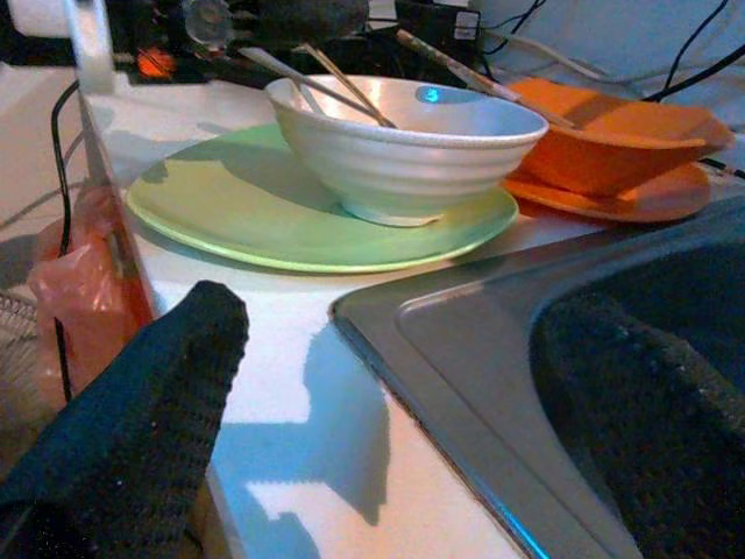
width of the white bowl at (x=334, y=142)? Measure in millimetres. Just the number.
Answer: 119
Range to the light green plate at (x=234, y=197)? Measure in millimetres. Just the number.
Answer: 285
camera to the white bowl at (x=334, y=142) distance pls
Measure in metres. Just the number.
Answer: 0.215
